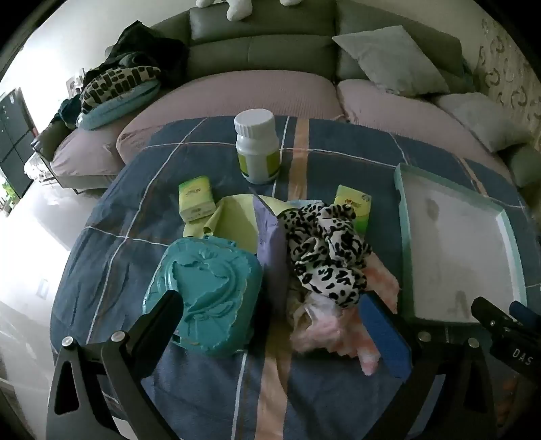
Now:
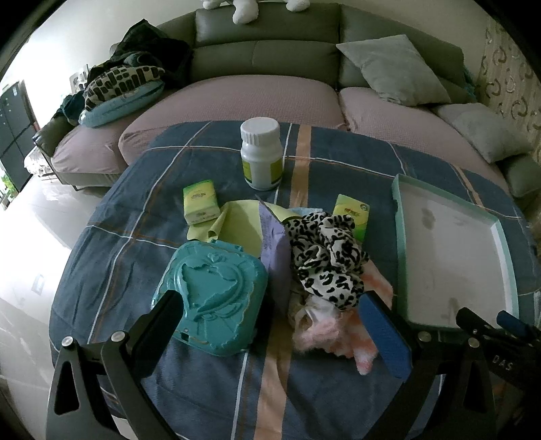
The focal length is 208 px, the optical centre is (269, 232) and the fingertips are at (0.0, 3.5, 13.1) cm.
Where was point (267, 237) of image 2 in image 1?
[263, 231]
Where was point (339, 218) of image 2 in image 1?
[338, 208]
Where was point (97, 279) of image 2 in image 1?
[94, 280]
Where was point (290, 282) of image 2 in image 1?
[287, 278]
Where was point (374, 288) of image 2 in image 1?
[377, 284]
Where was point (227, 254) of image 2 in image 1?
[218, 250]
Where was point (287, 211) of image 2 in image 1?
[284, 203]
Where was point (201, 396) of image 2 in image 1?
[198, 398]
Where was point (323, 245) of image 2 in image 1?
[320, 238]
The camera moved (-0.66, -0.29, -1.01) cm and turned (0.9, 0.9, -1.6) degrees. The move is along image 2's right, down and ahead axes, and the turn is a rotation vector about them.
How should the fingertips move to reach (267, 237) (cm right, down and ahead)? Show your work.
In image 1: (263, 231)
Lens distortion: small
Without the rotation = (263, 231) rotated by (-0.9, -0.9, 1.6) degrees = (260, 234)
Parallax in x = 260 - 267 = -7 px, too small to triangulate
Estimated depth ≈ 15.5 cm
Right of the camera = (x - centre x) * depth / focal length = (267 - 269) * 15.5 / 208 = -0.1 cm
Down from the camera = (y - centre y) * depth / focal length = (237 - 232) * 15.5 / 208 = 0.4 cm
From the fingertips = (right, down, depth) - fingertips = (-0.1, 0.4, 15.5) - (0.0, 3.5, 13.1) = (-0.1, -3.1, 2.4) cm
Would closing now pinch that exact spot? no
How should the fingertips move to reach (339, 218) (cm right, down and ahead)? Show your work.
In image 1: (338, 208)
Lens distortion: small
Without the rotation = (338, 208) rotated by (-0.9, -0.9, 1.6) degrees = (335, 213)
Parallax in y = 213 - 218 = -5 px, too small to triangulate
Estimated depth ≈ 15.1 cm
Right of the camera ≈ 5.3 cm
Down from the camera ≈ -1.1 cm
From the fingertips = (right, down, depth) - fingertips = (5.3, -1.1, 15.1) - (0.0, 3.5, 13.1) = (5.3, -4.6, 2.0) cm
Would closing now pinch that exact spot? no
